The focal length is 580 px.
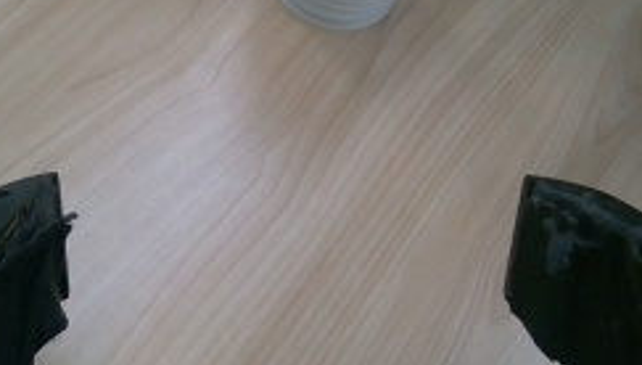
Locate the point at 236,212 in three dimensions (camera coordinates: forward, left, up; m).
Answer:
(0.265, 0.040, -0.014)

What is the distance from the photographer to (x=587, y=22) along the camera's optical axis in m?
0.38

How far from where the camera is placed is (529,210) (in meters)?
0.10

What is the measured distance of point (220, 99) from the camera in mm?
287

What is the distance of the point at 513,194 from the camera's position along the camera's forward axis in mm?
311

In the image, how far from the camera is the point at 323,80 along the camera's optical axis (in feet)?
1.01

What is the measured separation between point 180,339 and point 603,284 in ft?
0.61

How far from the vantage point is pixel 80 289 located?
230 millimetres

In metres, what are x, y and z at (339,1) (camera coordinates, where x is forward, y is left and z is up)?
(0.305, -0.008, 0.094)

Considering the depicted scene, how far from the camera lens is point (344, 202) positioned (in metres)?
0.28

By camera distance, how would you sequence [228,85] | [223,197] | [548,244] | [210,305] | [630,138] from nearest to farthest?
[548,244] < [210,305] < [223,197] < [228,85] < [630,138]

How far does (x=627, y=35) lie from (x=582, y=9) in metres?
0.03

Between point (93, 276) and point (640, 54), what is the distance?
341 millimetres

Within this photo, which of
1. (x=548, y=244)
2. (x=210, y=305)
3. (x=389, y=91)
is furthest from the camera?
(x=389, y=91)

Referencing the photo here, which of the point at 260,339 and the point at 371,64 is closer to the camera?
the point at 260,339

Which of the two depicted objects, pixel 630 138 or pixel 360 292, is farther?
pixel 630 138

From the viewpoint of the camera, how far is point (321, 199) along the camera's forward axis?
27.9 cm

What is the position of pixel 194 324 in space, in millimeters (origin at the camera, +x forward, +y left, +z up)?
(238, 54, -60)

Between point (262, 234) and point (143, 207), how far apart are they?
0.06m

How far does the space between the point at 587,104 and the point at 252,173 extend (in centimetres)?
20.0

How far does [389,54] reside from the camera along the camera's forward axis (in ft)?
1.07

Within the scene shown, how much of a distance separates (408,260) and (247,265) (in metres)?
0.08
